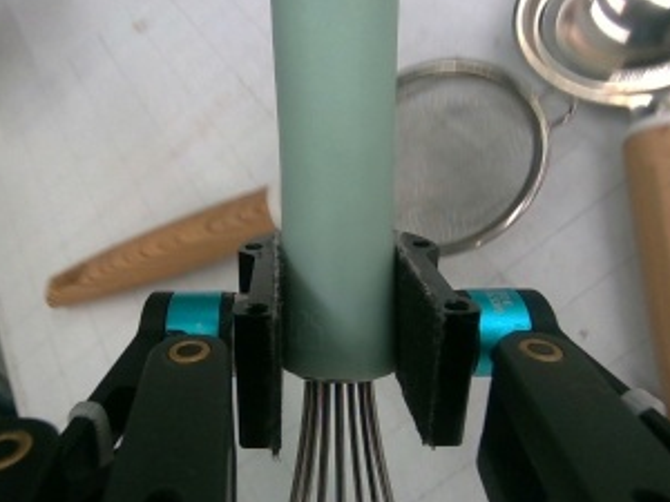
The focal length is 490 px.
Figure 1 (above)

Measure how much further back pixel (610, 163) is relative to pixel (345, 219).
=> About 7.1 cm
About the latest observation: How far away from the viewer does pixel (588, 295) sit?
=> About 15.2 cm
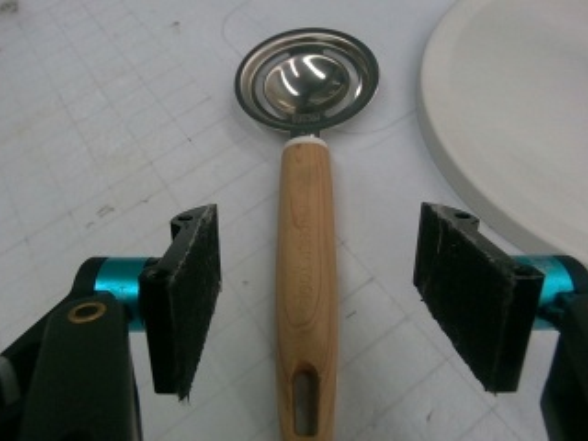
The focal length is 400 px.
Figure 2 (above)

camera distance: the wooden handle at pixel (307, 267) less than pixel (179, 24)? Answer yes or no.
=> Yes
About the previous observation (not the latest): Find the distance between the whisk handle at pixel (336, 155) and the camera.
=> About 9.2 cm
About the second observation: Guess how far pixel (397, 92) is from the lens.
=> About 20.4 cm
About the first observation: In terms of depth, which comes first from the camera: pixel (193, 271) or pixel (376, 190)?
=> Pixel (376, 190)
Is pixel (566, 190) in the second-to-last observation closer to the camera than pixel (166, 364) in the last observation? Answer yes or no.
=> No
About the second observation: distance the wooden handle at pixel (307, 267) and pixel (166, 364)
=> About 7.9 cm
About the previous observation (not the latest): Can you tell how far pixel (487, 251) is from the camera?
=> About 16.6 cm
